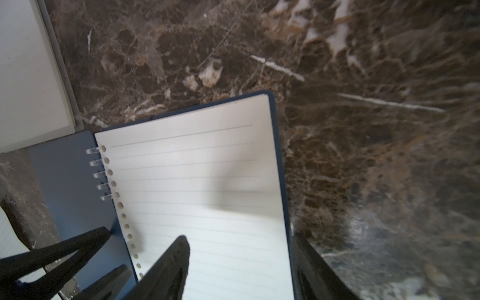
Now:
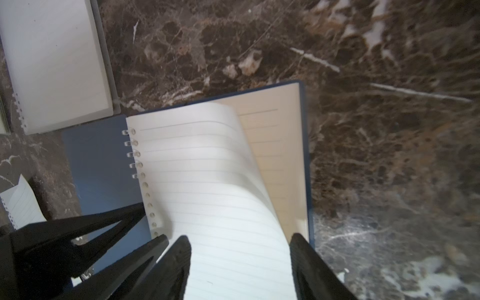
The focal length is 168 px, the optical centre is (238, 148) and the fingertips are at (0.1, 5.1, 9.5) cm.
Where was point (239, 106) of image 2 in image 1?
[206, 120]
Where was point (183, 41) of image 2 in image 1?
[139, 50]
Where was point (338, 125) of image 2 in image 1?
[307, 139]
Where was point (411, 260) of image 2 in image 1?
[391, 282]
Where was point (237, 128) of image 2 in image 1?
[206, 145]
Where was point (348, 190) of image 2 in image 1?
[321, 208]
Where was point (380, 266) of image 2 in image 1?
[360, 288]
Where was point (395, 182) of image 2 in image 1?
[369, 199]
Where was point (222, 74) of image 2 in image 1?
[182, 86]
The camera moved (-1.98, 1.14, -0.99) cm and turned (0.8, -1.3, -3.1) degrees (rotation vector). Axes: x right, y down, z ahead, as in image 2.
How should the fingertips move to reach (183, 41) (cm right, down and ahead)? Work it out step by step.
Match in image 1: (139, 50)
Lens distortion: small
Corrected for the turn = (139, 50) rotated by (-0.8, 1.3, 3.1) degrees = (150, 49)
Shift in x = 150 − 183 = -33 px
Pixels from centre = 150 − 238 = -88 px
Depth = (focal length × move right − pixels from centre × move ahead) ÷ shift = (168 × (-1.98) − (-88) × (-0.99)) ÷ (-33) = (-332.64 − 87.12) ÷ (-33) = -419.76 ÷ (-33) = 12.7 cm
Right of the camera ≈ -4.2 cm
Down from the camera ≈ -7.6 cm
From the fingertips = (right, down, depth) − fingertips = (-4.2, -7.6, 12.7) − (0.1, 5.1, 9.5) = (-4.3, -12.7, 3.2) cm
Between the fingers? no
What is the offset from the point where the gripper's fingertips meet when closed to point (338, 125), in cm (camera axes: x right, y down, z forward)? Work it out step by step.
Match in image 1: (307, 139)
Lens distortion: small
Corrected for the turn = (307, 139) rotated by (-0.8, 1.3, 3.1) degrees = (312, 145)
Shift in x = 312 − 338 = -26 px
Pixels from centre = 312 − 238 = 74 px
Depth = (focal length × move right − pixels from centre × move ahead) ÷ shift = (168 × (-1.98) − 74 × (-0.99)) ÷ (-26) = (-332.64 − (-73.26)) ÷ (-26) = -259.38 ÷ (-26) = 10.0 cm
Right of the camera = (x − centre x) × depth ÷ focal length = (338 − 238) × 10.0 ÷ 168 = 6.0 cm
Down from the camera = (y − centre y) × depth ÷ focal length = (125 − 148) × 10.0 ÷ 168 = -1.4 cm
From the fingertips = (right, down, depth) − fingertips = (6.0, -1.4, 10.0) − (0.1, 5.1, 9.5) = (5.9, -6.5, 0.5) cm
Between the fingers? no
